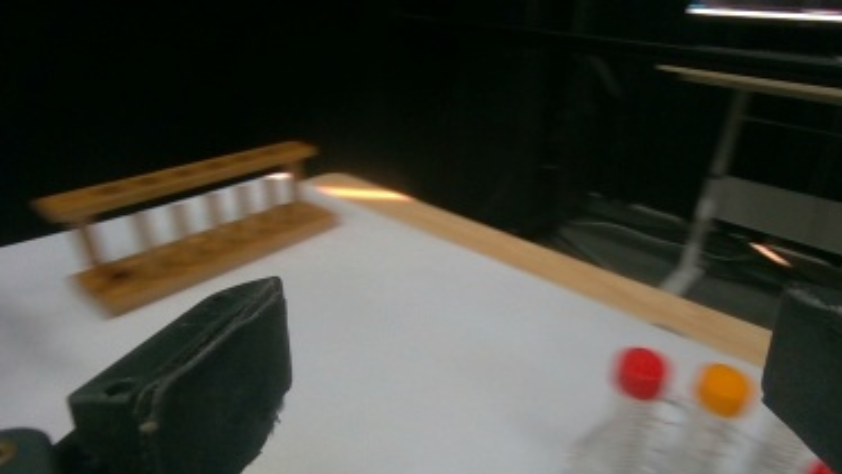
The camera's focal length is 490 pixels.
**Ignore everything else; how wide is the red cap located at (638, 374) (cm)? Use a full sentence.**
The estimated width of the red cap located at (638, 374) is 1.9 centimeters.

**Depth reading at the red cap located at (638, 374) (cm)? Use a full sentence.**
The depth of the red cap located at (638, 374) is 18.6 centimeters.

